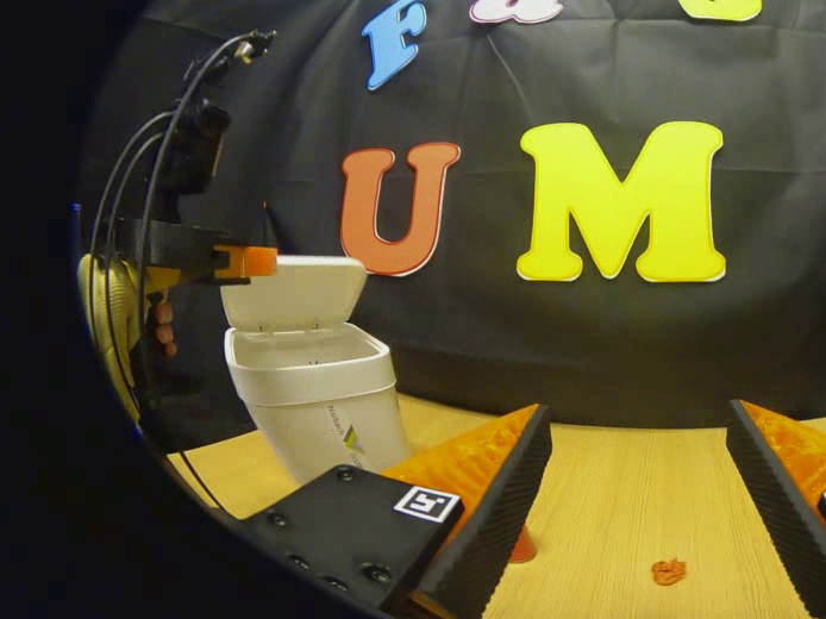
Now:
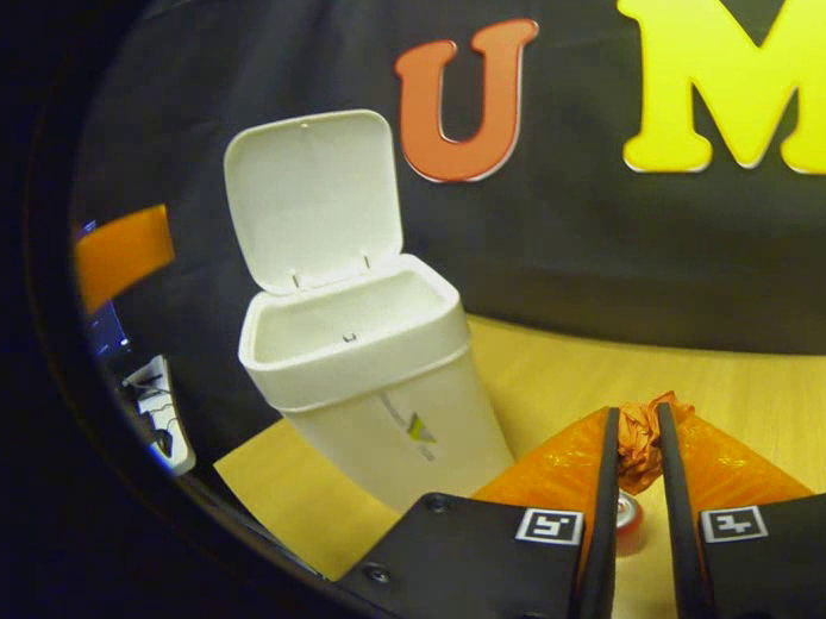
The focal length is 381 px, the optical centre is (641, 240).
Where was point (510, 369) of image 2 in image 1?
[424, 435]
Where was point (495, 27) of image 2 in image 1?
[427, 146]
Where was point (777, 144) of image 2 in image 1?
[632, 260]
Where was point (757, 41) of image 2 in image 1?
[621, 176]
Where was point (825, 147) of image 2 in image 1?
[670, 261]
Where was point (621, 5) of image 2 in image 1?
[523, 143]
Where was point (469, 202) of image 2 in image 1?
[396, 295]
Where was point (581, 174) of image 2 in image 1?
[484, 279]
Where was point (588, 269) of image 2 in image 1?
[488, 355]
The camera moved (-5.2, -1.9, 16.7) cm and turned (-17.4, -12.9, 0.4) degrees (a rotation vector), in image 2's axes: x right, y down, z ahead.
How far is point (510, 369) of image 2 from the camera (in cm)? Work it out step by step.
Same point in image 1: (424, 435)
Lens distortion: too large to triangulate
Depth ≈ 65.0 cm
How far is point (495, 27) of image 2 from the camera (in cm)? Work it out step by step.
Same point in image 1: (427, 146)
Lens distortion: too large to triangulate
Depth ≈ 54.9 cm
